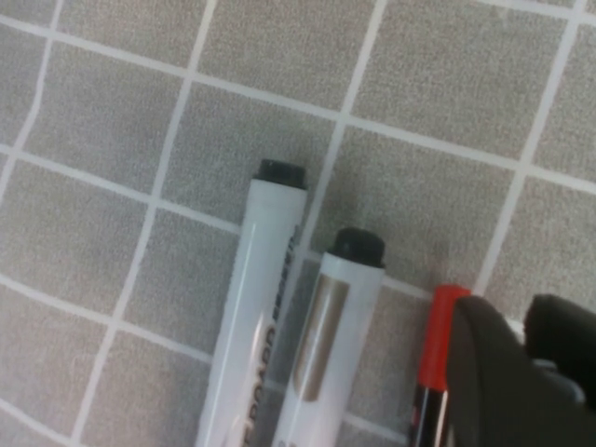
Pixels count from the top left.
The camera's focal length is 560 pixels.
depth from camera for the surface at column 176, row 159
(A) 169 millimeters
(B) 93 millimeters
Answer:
(A) 169 millimeters
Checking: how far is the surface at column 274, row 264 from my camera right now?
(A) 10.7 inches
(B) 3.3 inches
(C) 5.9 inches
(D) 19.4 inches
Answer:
(C) 5.9 inches
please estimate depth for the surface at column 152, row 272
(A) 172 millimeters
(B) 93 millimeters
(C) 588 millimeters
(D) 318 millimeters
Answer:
(A) 172 millimeters
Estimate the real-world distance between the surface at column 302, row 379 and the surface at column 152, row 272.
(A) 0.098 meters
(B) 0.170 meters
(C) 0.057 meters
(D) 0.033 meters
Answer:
(C) 0.057 meters
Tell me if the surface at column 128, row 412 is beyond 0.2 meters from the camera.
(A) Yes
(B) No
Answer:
(B) No
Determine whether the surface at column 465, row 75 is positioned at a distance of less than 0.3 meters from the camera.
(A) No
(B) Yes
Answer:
(B) Yes
